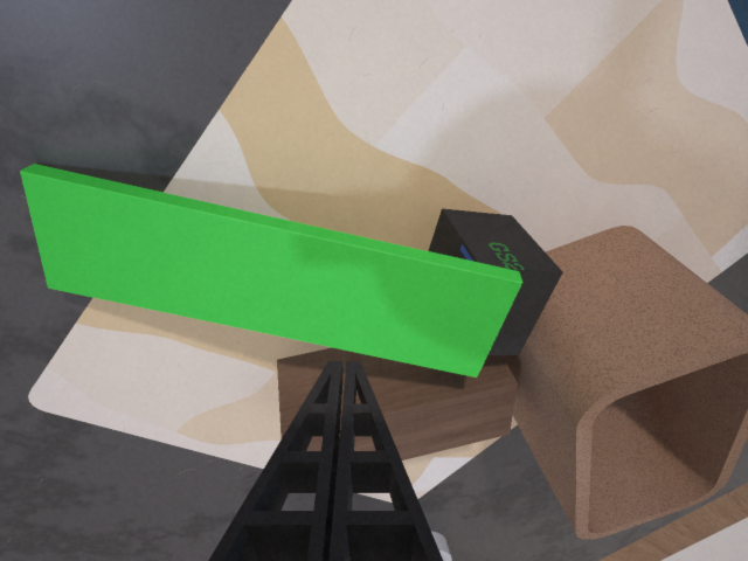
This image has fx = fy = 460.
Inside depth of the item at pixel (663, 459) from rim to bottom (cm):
9
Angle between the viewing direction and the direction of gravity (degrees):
39
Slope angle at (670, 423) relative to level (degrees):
90
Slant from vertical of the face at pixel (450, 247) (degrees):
0
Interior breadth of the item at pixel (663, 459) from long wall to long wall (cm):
8
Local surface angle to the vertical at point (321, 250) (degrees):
74
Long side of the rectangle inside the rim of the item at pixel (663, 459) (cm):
15
